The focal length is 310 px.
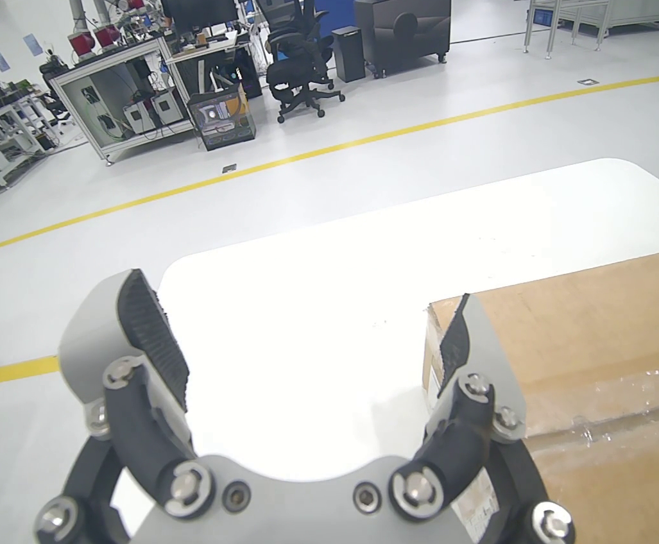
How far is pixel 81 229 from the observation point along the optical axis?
217.3 cm

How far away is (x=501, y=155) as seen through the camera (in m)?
1.87

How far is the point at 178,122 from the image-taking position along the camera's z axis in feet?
9.64

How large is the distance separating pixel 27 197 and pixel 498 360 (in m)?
4.44

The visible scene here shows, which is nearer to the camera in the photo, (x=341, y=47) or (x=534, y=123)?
(x=534, y=123)

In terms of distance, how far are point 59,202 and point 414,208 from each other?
3.40m

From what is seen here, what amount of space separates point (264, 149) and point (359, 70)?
5.618 ft

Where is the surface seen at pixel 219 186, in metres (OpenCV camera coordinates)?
(-0.816, -0.635, 2.224)

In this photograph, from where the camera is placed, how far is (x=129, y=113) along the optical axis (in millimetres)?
2832

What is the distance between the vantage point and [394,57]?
126.83 inches

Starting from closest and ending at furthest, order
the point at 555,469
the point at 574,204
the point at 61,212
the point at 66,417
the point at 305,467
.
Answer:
1. the point at 555,469
2. the point at 305,467
3. the point at 574,204
4. the point at 66,417
5. the point at 61,212

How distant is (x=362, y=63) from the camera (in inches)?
132.87

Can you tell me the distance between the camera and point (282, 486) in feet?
0.20

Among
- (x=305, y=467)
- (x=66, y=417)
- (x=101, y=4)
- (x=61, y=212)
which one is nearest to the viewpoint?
(x=305, y=467)

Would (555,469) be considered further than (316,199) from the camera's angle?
No

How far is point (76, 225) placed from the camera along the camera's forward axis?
2.23 m

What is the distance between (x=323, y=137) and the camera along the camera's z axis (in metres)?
2.48

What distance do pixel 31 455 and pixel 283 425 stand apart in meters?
1.35

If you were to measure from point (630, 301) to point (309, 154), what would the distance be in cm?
228.1

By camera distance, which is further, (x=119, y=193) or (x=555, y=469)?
(x=119, y=193)

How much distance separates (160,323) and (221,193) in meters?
2.24

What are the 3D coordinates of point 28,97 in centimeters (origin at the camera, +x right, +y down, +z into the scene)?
(-427.2, -251.3, 381.9)

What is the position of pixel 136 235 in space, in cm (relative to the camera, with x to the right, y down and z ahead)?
(-130.0, -25.2, 196.3)
